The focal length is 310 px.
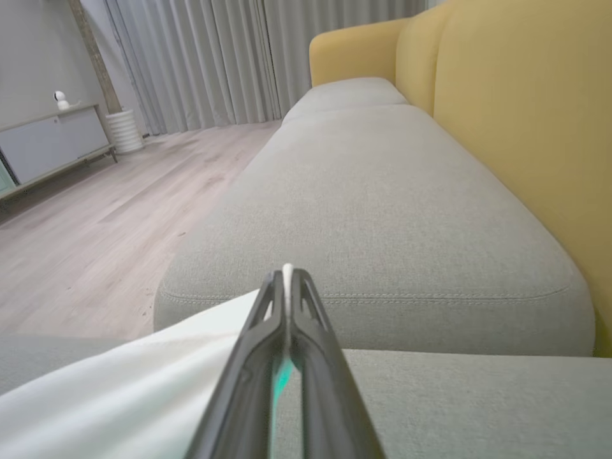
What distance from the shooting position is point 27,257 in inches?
50.75

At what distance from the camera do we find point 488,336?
0.341 meters

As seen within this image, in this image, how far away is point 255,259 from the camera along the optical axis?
0.424 m

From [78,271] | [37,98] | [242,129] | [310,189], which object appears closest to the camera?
[310,189]

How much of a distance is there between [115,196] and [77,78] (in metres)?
1.502

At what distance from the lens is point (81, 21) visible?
249.4cm

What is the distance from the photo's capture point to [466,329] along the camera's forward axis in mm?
343

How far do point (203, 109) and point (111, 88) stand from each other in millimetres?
887

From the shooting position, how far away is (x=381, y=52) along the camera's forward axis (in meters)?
2.175

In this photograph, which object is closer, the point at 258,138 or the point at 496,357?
the point at 496,357

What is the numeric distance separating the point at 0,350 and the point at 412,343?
17.56 inches

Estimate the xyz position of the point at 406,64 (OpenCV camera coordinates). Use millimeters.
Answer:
(518, -853, 1734)

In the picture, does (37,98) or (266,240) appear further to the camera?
(37,98)

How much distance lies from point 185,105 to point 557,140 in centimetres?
353.3

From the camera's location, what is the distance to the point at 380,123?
0.947 meters

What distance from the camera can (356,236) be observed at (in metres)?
0.428

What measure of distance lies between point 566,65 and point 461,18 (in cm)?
59.4

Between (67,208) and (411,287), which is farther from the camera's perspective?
(67,208)

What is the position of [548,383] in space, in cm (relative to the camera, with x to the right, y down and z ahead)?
(16.7, 10.6, 21.5)

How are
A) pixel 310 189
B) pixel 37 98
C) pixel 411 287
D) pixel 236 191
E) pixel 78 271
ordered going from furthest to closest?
pixel 37 98 → pixel 78 271 → pixel 236 191 → pixel 310 189 → pixel 411 287

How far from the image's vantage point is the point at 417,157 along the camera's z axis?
2.154ft

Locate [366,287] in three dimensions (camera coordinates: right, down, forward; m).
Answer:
(0.070, 0.067, 0.367)

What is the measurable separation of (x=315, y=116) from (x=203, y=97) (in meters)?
2.569
